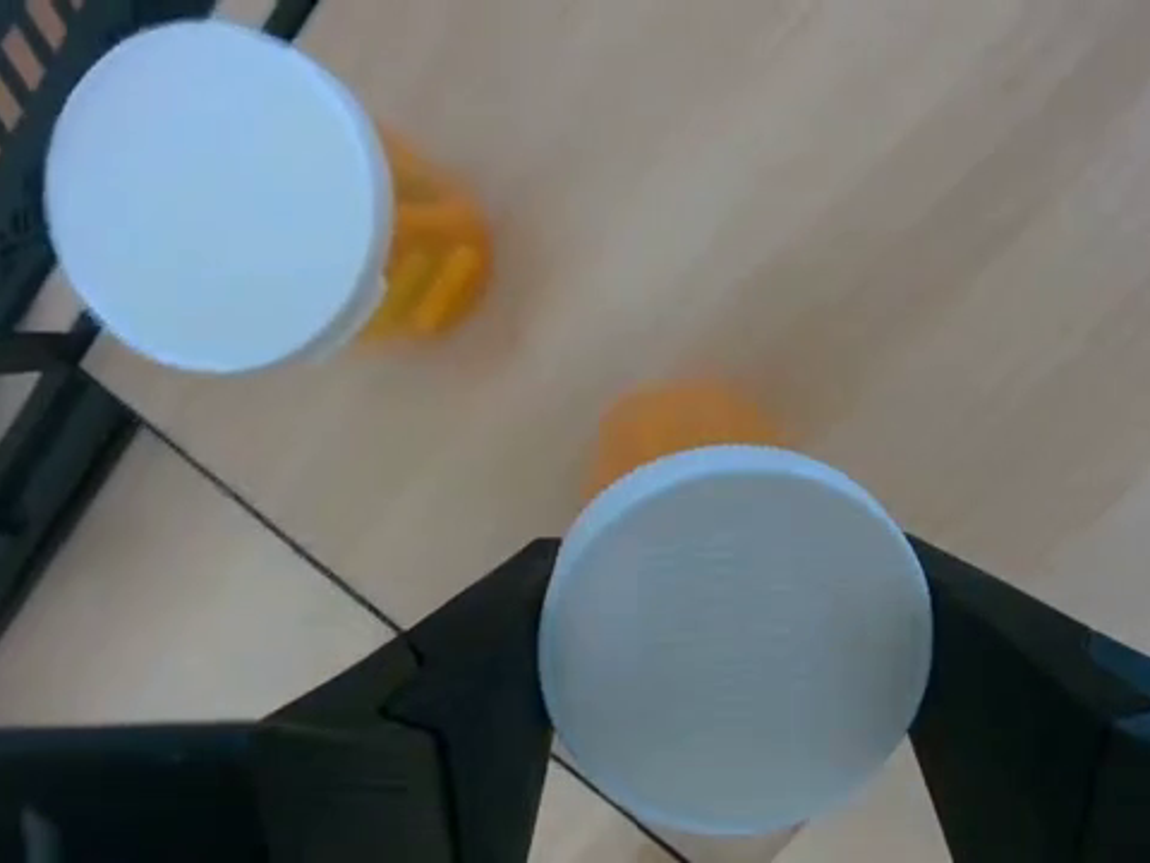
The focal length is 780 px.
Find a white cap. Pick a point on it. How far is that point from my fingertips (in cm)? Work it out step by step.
Where the fingertips would meet: pixel (716, 575), depth ≈ 11.0 cm
White cap: pixel (219, 180), depth ≈ 9.4 cm
Forward = object depth - fingertip depth = 9.4 - 11.0 = -1.6 cm
Right of the fingertips ≈ -6.2 cm
Down from the fingertips ≈ -5.1 cm
Total distance = √(forward² + right² + down²) = √((-1.6)² + (-6.2)² + (-5.1)²) = 8.2 cm
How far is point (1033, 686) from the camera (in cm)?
6.9
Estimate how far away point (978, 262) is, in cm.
15.6
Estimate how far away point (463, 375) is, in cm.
16.8
